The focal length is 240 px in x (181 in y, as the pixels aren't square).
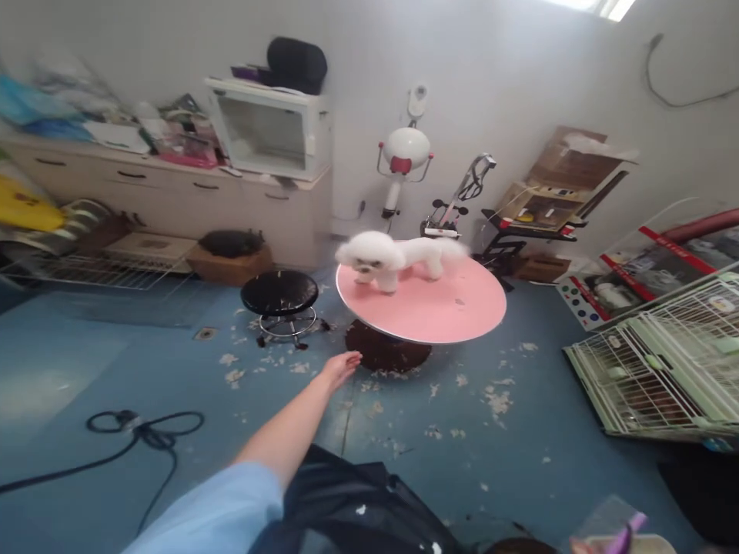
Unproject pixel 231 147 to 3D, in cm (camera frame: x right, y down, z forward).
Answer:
(-76.3, -96.0, 145.5)

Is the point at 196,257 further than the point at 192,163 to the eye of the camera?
Yes

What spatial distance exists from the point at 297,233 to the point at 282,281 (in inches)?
24.25

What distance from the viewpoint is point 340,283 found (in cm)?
96.1

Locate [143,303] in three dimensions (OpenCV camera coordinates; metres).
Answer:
(-1.375, 0.212, 1.633)

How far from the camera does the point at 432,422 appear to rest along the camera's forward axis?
4.083 feet

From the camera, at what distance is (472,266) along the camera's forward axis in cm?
106.0

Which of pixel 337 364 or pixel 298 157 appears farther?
pixel 298 157

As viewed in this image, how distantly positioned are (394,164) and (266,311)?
1.14 metres

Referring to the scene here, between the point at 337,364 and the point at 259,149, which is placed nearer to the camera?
the point at 337,364

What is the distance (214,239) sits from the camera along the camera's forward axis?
167.7 centimetres

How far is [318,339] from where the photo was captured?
158.2cm

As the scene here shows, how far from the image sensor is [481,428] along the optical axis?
1240mm

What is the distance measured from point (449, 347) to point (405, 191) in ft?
4.91

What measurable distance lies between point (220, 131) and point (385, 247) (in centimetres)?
134.6

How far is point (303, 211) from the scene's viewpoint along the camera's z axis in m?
1.54

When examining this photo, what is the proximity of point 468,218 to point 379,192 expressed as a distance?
0.78 metres

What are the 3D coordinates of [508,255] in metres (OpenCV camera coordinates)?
(1.253, -0.255, 2.081)

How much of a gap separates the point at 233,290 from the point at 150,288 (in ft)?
1.38

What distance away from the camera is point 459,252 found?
0.98 m

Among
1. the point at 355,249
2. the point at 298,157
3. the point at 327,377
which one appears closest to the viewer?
the point at 327,377

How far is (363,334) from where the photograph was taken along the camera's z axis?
63.82 inches

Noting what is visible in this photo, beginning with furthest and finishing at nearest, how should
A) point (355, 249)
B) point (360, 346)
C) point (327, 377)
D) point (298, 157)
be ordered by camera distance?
point (360, 346)
point (298, 157)
point (355, 249)
point (327, 377)
